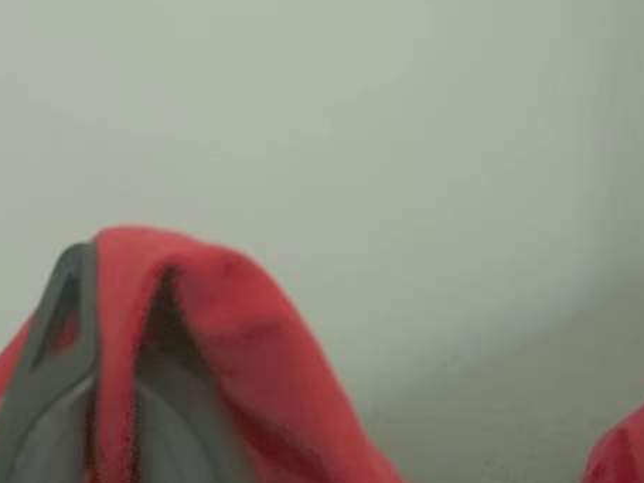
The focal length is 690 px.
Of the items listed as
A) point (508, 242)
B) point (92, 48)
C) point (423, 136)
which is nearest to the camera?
point (92, 48)

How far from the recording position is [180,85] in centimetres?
76.5

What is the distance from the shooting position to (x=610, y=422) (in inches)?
25.35

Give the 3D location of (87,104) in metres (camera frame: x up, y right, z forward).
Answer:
(0.147, -0.246, 0.699)

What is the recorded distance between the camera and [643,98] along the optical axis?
4.295ft

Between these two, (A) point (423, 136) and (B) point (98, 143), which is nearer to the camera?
(B) point (98, 143)

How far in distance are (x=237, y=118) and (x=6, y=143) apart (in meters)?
0.28

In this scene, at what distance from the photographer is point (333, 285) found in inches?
37.83

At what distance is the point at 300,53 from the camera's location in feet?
2.81

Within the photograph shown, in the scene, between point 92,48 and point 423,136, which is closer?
point 92,48

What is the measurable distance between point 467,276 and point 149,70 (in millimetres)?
599

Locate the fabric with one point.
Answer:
(288, 412)

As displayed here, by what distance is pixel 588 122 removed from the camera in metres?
1.23

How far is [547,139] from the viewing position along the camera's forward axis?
1.17 metres

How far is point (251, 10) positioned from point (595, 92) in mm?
652

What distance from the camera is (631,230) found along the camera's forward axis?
1358mm

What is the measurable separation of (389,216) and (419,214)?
5.4 cm

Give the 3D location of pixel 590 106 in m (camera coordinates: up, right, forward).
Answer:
(0.214, 0.411, 1.226)
